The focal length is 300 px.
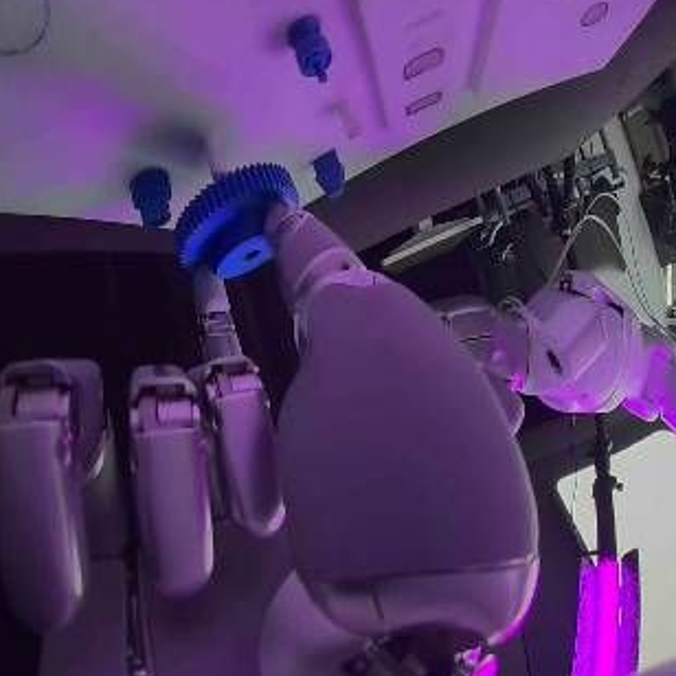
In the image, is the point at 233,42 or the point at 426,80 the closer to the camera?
the point at 233,42

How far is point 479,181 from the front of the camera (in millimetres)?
447

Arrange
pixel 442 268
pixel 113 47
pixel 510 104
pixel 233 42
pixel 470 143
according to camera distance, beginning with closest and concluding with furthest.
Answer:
pixel 113 47, pixel 233 42, pixel 510 104, pixel 470 143, pixel 442 268

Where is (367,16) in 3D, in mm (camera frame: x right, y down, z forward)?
(16, -100, 91)

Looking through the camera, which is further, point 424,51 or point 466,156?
point 466,156

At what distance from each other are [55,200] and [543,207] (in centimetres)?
88.7

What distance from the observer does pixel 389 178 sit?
12.07 inches

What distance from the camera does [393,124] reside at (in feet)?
0.589

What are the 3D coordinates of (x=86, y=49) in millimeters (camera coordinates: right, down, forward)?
(-75, -74, 53)

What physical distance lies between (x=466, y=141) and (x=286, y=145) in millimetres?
211

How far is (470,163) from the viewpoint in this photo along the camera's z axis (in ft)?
1.138

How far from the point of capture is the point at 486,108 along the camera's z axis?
208mm

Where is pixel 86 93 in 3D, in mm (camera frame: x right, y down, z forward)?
(-86, -71, 66)

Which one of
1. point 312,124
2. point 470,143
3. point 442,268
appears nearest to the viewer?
point 312,124

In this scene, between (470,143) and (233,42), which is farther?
(470,143)

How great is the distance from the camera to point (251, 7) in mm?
75

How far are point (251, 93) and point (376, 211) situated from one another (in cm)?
30.8

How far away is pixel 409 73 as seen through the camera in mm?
133

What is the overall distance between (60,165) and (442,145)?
0.307m

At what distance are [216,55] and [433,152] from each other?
246mm

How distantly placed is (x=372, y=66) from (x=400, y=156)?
146mm

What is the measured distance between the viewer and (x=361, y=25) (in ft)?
0.316

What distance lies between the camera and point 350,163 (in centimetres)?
22.9
